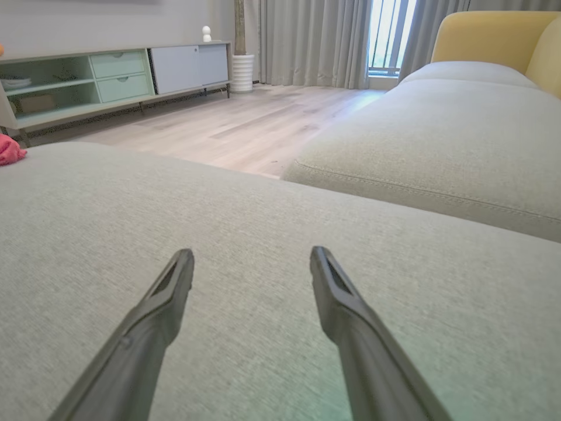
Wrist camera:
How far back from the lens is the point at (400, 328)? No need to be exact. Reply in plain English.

About 14 centimeters from the camera.

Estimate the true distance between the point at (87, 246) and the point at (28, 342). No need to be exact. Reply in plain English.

The distance is about 8 centimeters.

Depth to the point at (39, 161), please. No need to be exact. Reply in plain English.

About 37 centimeters from the camera.

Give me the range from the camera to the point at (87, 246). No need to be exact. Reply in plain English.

19 centimeters, roughly.

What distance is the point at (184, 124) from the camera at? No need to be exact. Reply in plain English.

About 209 centimeters.

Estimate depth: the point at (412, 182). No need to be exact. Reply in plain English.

42 centimeters from the camera.

